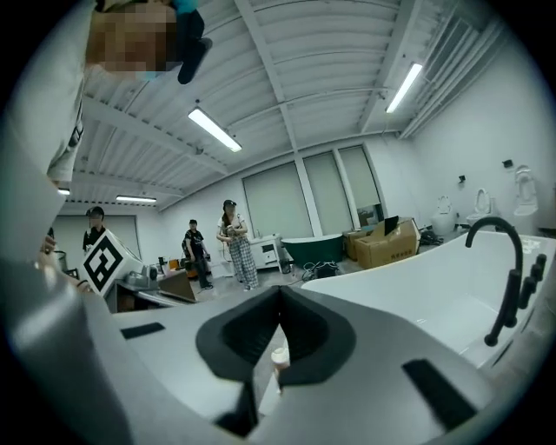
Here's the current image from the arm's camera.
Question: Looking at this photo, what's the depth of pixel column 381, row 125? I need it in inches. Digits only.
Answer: 95.9

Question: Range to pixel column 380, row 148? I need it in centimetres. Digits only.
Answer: 269.8

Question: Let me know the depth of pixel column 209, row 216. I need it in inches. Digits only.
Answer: 153.0

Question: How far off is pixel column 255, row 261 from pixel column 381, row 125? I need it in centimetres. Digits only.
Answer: 478.7

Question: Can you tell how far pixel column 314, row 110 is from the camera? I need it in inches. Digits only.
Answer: 81.7

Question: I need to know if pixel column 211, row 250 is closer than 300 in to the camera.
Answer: Yep

